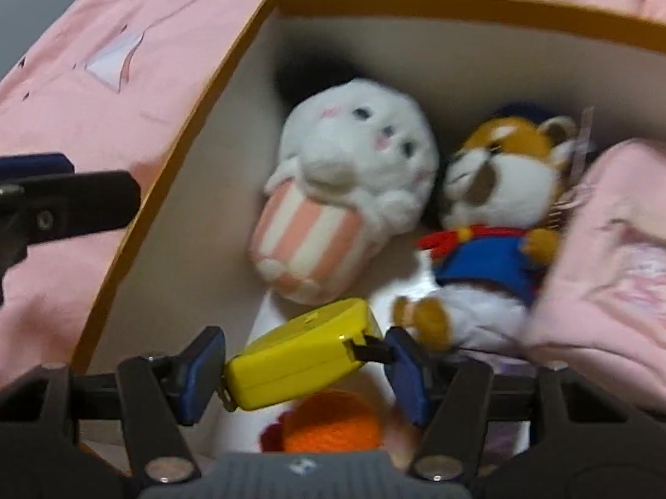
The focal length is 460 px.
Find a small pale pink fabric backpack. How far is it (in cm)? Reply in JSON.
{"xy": [630, 303], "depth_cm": 15.4}
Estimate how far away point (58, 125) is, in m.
0.301
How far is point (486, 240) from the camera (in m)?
0.196
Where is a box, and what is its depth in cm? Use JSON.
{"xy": [467, 55], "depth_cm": 19.8}
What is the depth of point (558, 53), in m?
0.176
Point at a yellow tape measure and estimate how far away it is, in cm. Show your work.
Location: (304, 356)
Edges: (229, 392), (374, 320)
Apparent size = √((374 - 229)² + (392 - 320)²) = 162 px
Real size ≈ 4.9 cm
Depth = focal length · real size / apparent size = 460 · 4.9 / 162 = 13.9 cm
